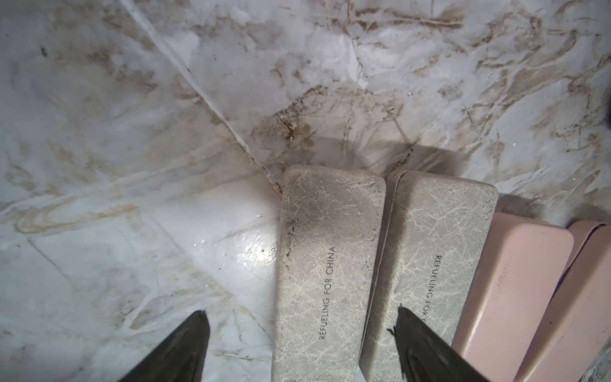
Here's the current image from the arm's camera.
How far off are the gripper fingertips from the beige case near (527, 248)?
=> 18.3 centimeters
